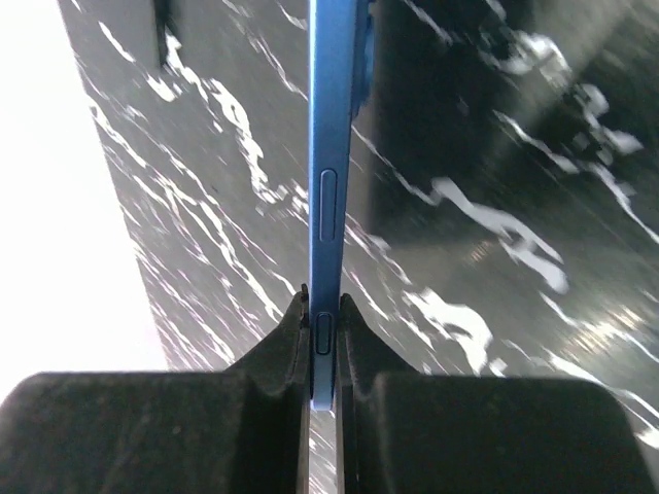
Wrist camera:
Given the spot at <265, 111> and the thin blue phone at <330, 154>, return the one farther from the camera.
The spot at <265, 111>
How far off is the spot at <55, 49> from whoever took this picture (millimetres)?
320mm
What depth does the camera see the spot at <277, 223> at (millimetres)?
231mm
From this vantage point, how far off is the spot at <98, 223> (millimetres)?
485mm
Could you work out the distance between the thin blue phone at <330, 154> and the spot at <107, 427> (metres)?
0.068m
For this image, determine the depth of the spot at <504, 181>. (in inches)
4.8in
